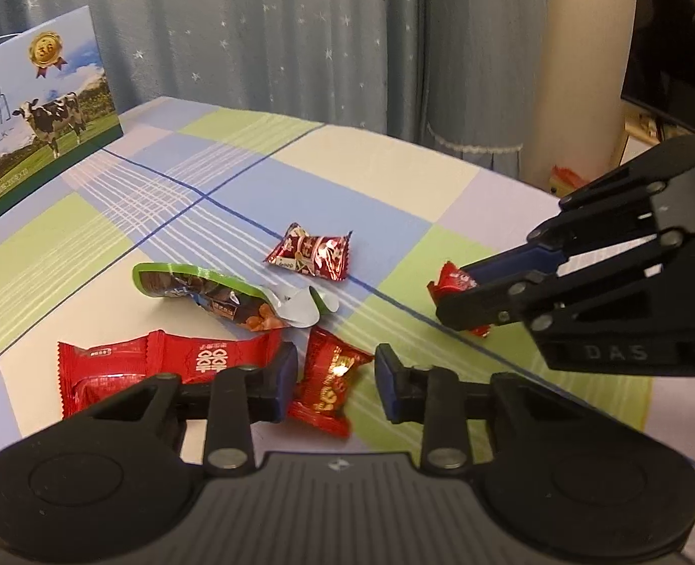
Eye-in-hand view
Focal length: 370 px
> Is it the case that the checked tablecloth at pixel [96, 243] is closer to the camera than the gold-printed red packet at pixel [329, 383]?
no
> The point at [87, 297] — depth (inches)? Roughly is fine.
9 inches
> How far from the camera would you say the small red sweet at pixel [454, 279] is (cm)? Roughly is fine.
17 centimeters
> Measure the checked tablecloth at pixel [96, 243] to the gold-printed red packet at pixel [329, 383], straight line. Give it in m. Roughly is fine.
0.23 meters
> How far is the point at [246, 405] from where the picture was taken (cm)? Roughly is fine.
8 centimeters
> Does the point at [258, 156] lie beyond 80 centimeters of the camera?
no
